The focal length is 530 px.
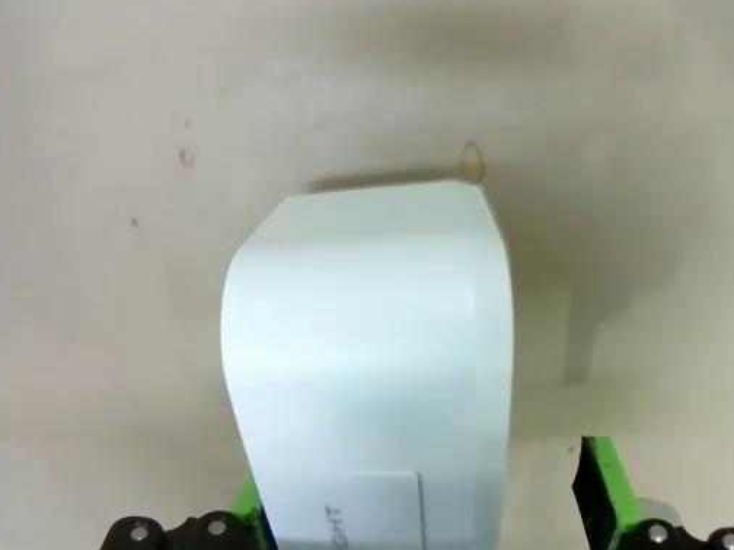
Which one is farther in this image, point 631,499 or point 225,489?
point 225,489

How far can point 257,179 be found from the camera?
0.459 ft

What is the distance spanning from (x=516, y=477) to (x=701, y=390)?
7.6cm

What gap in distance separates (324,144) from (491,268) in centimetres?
6.9

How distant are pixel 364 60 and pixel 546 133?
0.051 metres

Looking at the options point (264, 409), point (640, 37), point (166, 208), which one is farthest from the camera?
point (166, 208)

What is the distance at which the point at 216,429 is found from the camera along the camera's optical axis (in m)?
0.175

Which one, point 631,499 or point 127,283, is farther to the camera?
point 127,283

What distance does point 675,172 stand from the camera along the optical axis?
0.427ft

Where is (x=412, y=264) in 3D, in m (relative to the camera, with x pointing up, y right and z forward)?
(0.002, 0.007, 0.085)

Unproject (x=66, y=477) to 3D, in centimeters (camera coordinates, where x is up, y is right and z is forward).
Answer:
(-8.9, -13.6, 19.6)

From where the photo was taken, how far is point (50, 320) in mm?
163

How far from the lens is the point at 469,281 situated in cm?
8.4

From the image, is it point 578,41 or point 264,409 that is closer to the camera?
point 264,409

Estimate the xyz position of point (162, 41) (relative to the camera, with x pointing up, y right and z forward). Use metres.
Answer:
(0.063, -0.056, 0.126)

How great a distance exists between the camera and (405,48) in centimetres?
12.4

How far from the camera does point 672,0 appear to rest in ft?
0.366

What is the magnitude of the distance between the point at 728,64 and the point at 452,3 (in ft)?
0.269

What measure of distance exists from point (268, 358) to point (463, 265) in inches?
1.38

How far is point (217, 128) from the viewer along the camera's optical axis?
13.5 cm

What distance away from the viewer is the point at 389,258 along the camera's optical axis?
0.086m

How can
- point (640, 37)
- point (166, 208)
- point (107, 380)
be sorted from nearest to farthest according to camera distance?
point (640, 37), point (166, 208), point (107, 380)

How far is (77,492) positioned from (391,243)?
0.670ft
